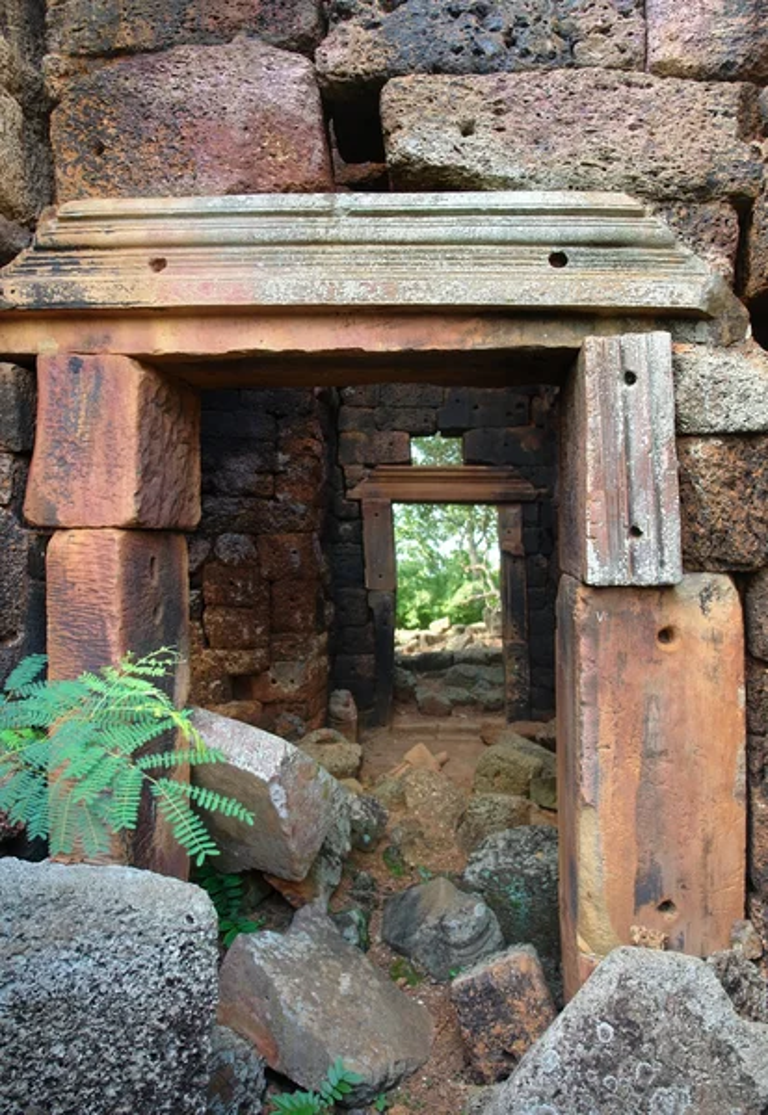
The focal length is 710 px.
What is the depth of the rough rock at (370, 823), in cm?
367.4
